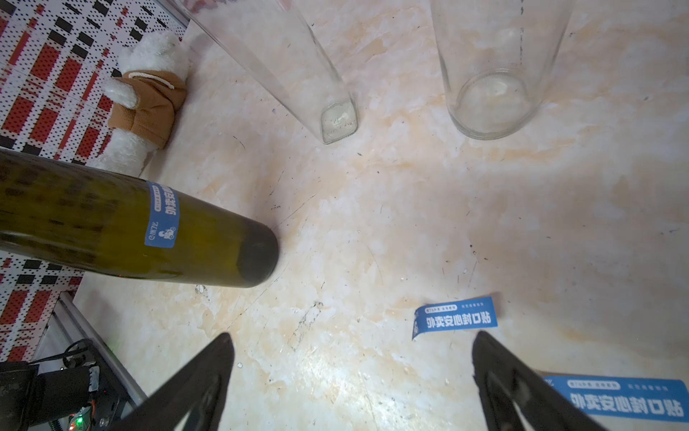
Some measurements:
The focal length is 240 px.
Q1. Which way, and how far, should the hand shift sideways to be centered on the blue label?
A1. The left-right offset of the blue label with respect to the end effector is 14.7 cm to the left.

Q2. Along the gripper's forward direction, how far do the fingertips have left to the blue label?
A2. The approach-axis offset between the TCP and the blue label is 10.4 cm.

